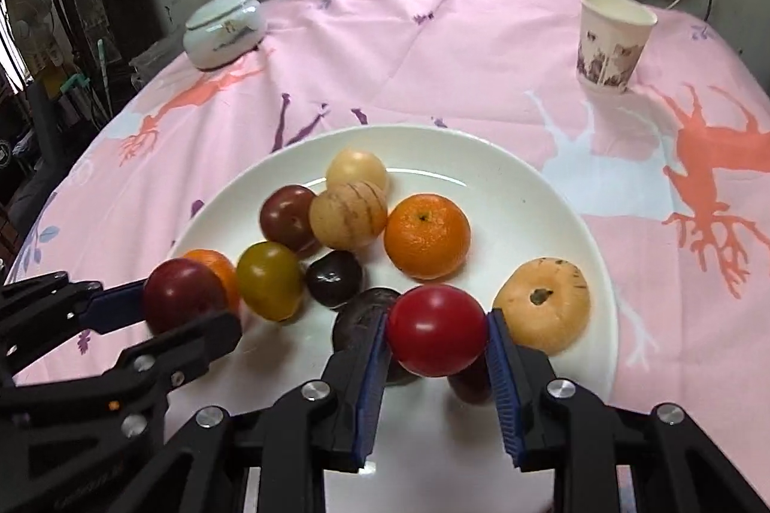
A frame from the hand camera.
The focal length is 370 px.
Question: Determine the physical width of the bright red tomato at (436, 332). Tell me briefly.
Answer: Roughly 3.2 centimetres.

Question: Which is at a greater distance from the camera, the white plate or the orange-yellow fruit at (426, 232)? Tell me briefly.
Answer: The orange-yellow fruit lies farther out.

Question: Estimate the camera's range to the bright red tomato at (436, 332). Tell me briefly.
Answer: The bright red tomato at (436, 332) sits about 10.5 centimetres away.

